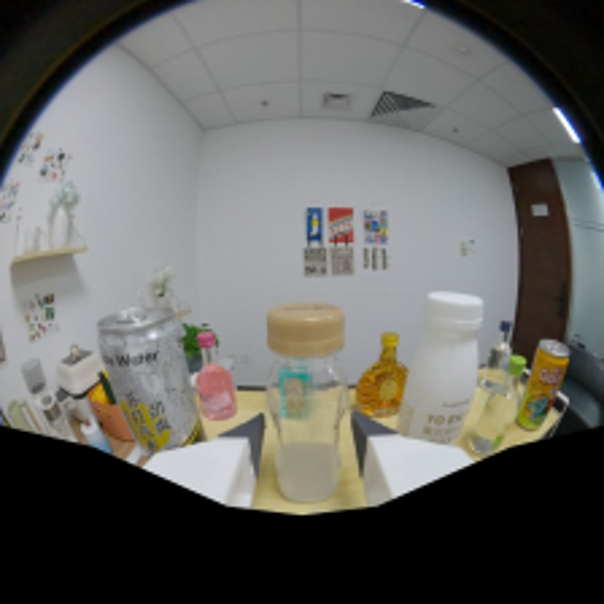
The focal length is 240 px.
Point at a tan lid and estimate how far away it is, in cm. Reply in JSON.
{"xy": [297, 327], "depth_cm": 10.1}
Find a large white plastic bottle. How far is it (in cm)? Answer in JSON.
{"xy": [440, 384], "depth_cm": 11.4}
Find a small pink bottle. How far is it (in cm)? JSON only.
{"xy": [214, 381], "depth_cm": 22.5}
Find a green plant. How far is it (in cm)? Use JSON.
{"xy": [190, 343], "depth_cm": 125.2}
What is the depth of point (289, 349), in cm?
10.4
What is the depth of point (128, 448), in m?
0.442
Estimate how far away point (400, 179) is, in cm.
176.3
